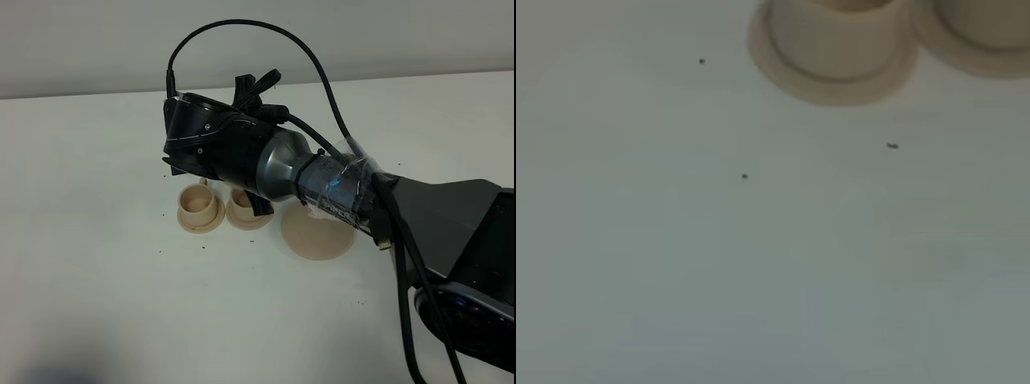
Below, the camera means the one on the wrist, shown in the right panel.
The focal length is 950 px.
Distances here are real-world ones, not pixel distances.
> Judging from the image, how far is the point at x=577, y=143 from the point at x=841, y=243? Answer in a sentence.
The 3D distance between the point at x=577, y=143 and the point at x=841, y=243 comes to 12.9 centimetres.
> From the camera, how far is the point at x=879, y=105? Answer in a sentence.
In camera coordinates, the point at x=879, y=105 has a depth of 45.3 centimetres.
> For this image, determine the depth of the point at x=694, y=363. Answer in a sentence.
The point at x=694, y=363 is at a depth of 37.9 centimetres.
> The point at x=810, y=203 is how far from the camera? Answer in a sentence.
The photo places the point at x=810, y=203 at a depth of 42.2 centimetres.
